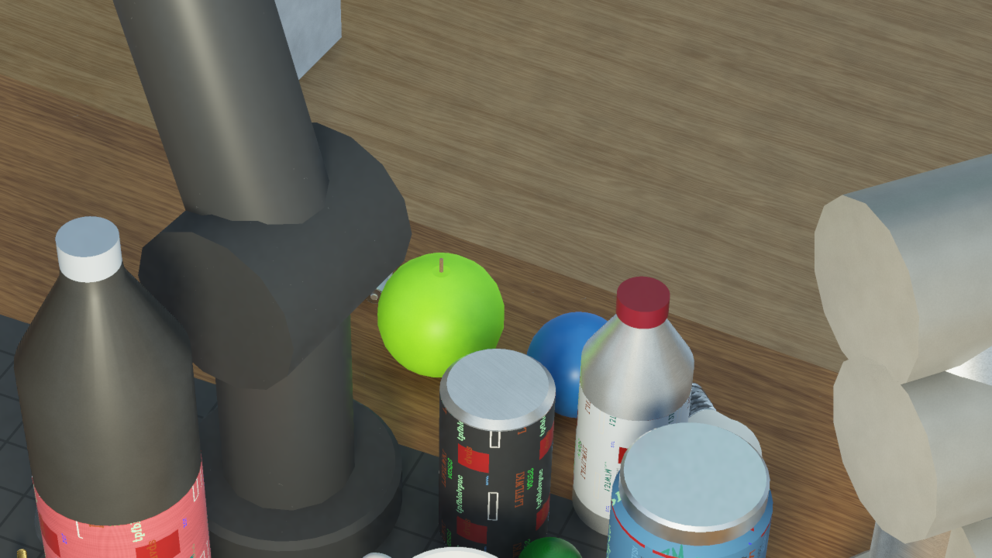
**Question:** Can you tell how far the can at (x=495, y=452) is from the camera? Report lengths in m. Format: JSON
**Answer:** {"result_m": 1.26}

**Question:** I want to know how far point (x=604, y=110) is from the bottle at (x=110, y=411). Report lengths in m. Format: JSON
**Answer:** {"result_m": 1.84}

**Question:** I'd like to know which is nearer the camera: point (x=513, y=528) or point (x=69, y=237). Format: JSON
**Answer:** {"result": "point (x=69, y=237)"}

**Question:** Which sits in front relative to the camera, point (x=344, y=466) or the bottle at (x=110, y=411)? Format: JSON
**Answer:** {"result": "bottle at (x=110, y=411)"}

**Question:** The jar at (x=690, y=496) is how far from the camera? Report lengths in m. Format: JSON
**Answer:** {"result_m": 1.20}

